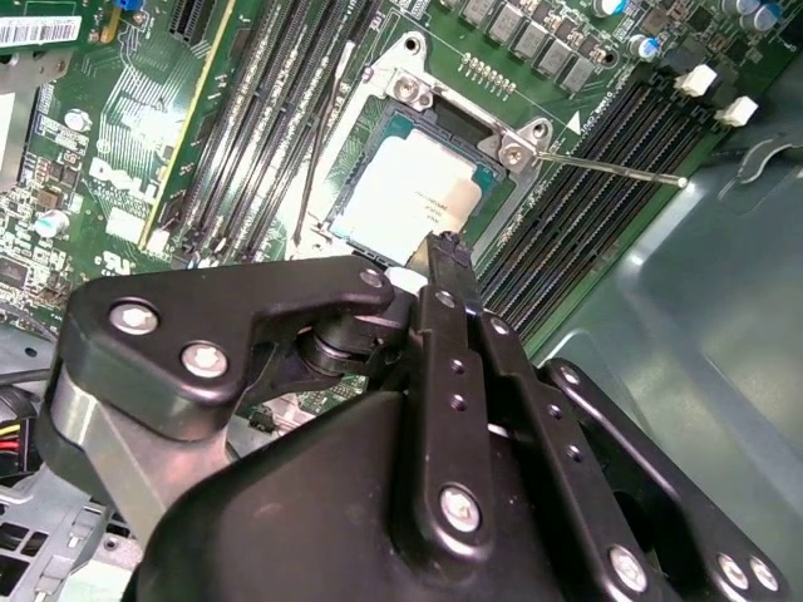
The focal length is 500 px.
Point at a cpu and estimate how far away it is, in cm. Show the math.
Pixel: (415, 193)
Edges: (377, 254), (447, 146)
Size in pixels = √((447 − 377)² + (254 − 146)²) = 129 px
Physical size ≈ 5.0 cm
Depth = focal length × physical size ÷ size in pixels = 500 × 5.0 ÷ 129 = 19.4 cm
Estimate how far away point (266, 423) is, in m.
0.254
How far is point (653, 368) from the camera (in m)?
0.174
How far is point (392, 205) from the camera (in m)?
0.189
